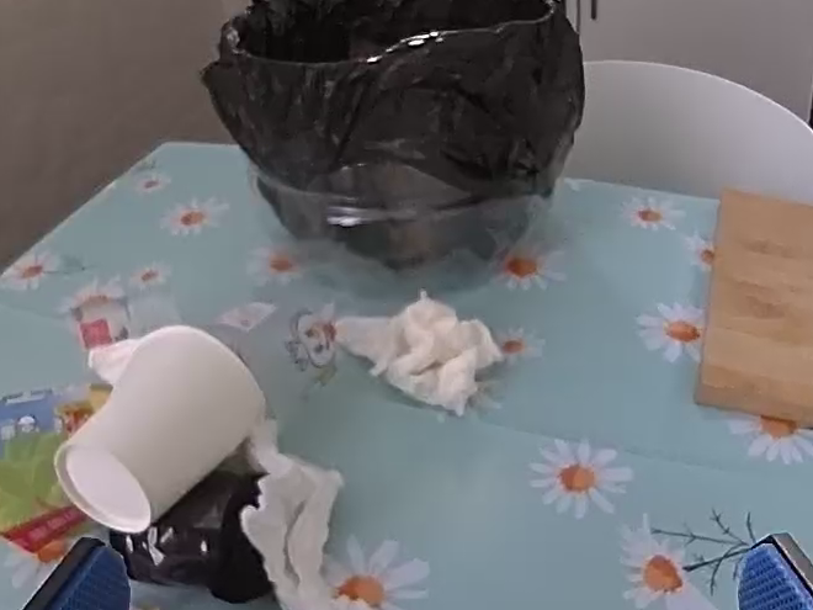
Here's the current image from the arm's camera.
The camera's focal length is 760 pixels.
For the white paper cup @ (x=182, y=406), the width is 6 centimetres.
